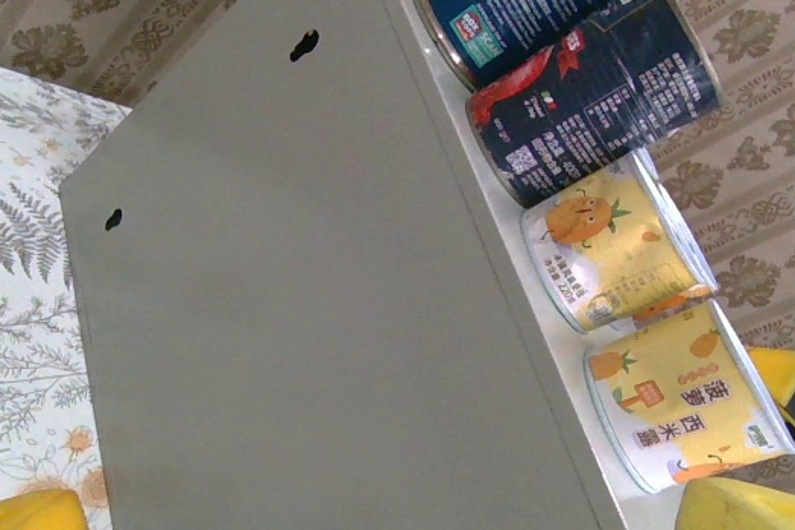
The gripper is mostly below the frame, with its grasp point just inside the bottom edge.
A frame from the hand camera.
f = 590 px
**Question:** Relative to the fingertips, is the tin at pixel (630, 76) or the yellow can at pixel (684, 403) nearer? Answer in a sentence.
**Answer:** Of the tin at pixel (630, 76) and the yellow can at pixel (684, 403), the one closer to the gripper's fingertips is the yellow can.

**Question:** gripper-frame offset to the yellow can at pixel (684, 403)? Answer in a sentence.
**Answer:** Using the gripper's own axes, the move from the fingertips to the yellow can at pixel (684, 403) is 5.3 inches to the right, 3.2 inches down and 5.6 inches forward.

